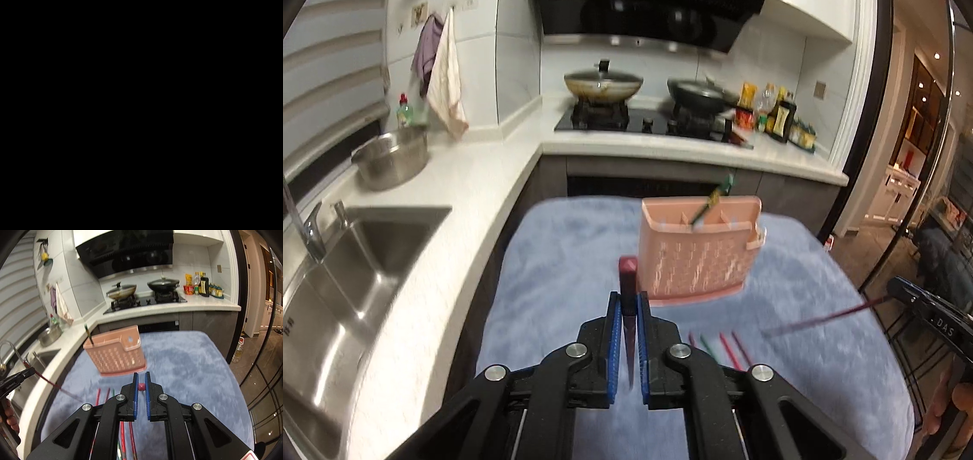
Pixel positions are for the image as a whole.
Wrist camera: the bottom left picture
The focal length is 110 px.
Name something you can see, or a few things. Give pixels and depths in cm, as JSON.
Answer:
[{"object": "pink slotted utensil holder", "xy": [115, 353], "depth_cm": 33.6}, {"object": "blue fuzzy cloth", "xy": [186, 364], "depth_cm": 35.5}]

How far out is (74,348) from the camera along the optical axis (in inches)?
22.46

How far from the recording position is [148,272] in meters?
1.060

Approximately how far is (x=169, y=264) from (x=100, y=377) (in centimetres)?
124.7

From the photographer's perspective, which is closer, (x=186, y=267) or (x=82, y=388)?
(x=82, y=388)

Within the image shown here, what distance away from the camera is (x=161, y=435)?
19.8 cm

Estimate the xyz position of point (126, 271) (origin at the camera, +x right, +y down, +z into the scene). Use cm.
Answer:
(-17.5, -88.0, 101.9)

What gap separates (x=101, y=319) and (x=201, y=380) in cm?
83.4

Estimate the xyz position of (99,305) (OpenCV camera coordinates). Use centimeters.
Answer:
(-50.0, -50.4, 113.8)

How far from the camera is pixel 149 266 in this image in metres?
0.963

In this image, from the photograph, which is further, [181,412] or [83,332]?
[83,332]

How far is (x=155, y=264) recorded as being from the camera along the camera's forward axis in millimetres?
922

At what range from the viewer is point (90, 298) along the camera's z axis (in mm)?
983

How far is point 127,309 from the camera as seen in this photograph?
87.6 centimetres

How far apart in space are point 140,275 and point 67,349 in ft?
3.648

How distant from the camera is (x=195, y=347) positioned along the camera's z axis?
41.9cm

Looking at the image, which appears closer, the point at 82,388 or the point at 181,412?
the point at 181,412

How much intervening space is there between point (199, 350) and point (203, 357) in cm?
4.5
